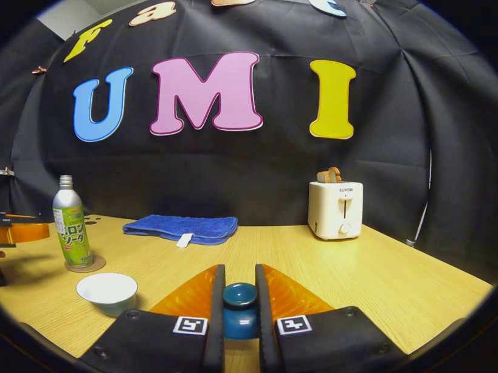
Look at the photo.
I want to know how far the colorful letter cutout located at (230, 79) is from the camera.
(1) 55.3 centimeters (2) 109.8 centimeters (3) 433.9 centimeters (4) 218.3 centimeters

(1)

